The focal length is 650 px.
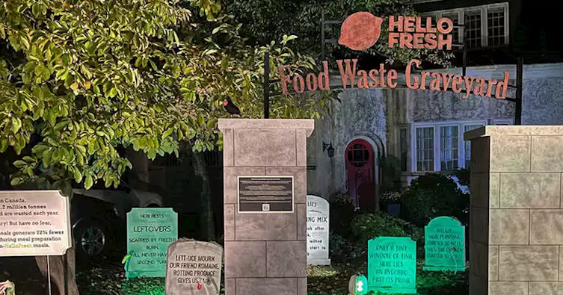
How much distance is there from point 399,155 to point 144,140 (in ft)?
43.0

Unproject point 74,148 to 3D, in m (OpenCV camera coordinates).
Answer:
(-2.15, 0.02, 6.95)

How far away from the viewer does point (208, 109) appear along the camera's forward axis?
9.25m

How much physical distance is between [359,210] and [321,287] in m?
6.85

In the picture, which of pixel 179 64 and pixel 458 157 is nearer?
pixel 179 64

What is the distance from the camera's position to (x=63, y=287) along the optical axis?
975 centimetres

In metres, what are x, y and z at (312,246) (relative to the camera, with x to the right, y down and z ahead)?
(0.65, 2.03, 13.20)

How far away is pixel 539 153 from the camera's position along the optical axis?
6298 mm

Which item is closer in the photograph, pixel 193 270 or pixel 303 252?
pixel 303 252

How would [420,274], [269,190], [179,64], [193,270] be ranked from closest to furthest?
1. [269,190]
2. [179,64]
3. [193,270]
4. [420,274]

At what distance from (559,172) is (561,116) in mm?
12568

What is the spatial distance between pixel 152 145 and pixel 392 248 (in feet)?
14.9

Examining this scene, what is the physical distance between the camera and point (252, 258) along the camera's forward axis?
21.4 ft

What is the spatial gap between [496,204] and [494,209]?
0.05 metres

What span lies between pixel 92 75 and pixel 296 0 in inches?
413

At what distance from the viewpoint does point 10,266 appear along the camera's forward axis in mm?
12770

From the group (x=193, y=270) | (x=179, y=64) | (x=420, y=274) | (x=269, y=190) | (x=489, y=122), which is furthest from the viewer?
(x=489, y=122)

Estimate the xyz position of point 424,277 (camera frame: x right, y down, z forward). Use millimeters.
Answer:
(2694, 2452, 11966)

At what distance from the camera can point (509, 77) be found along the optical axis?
1810 centimetres

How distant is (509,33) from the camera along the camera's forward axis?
18487 millimetres

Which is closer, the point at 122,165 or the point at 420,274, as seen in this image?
the point at 122,165

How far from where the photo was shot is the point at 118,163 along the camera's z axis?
900cm

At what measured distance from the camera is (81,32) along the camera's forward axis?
22.1 feet
